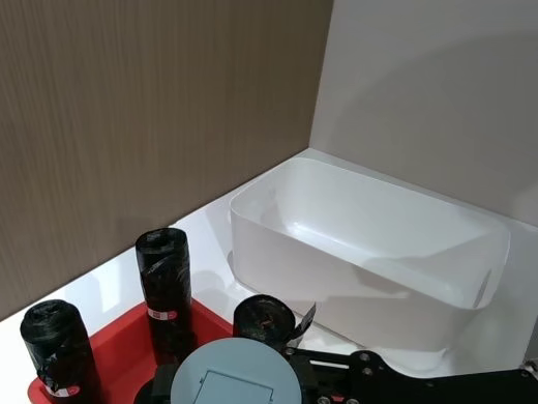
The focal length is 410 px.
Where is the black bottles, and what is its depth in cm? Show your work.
Position in the image: (166, 291)
Endpoints: (145, 299), (190, 293)
Apparent size = √((190 - 145)² + (299 - 293)²) = 45 px
Physical size ≈ 4.3 cm
Depth = focal length × physical size / apparent size = 410 × 4.3 / 45 = 39.2 cm
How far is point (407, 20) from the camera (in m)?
0.683
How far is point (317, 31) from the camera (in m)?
0.749
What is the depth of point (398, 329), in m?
0.415
